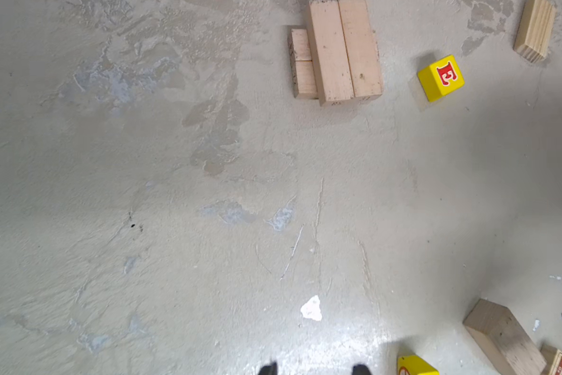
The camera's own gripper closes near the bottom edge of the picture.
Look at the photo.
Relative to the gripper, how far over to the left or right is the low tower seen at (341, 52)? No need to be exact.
right: 2 cm
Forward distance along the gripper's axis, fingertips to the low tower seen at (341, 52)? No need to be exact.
20 cm
